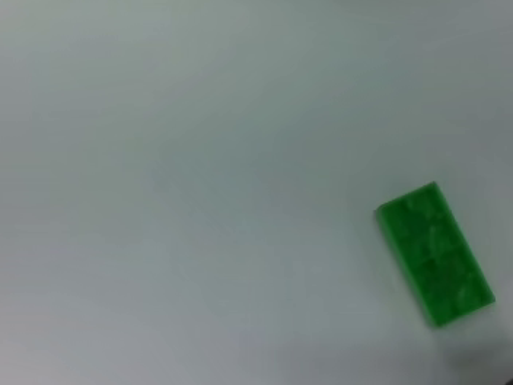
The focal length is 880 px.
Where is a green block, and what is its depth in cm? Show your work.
Position in the image: (426, 238)
Opposite edges: (403, 196), (465, 315)
Apparent span = sqrt((465 - 403)^2 + (315 - 196)^2) = 134 px
Physical span ≈ 3.1 cm
Distance from the camera = focal length * physical span / apparent span = 880 * 3.1 / 134 = 20.4 cm
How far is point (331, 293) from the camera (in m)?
0.217
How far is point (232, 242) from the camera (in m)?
0.219
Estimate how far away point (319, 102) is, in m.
0.226
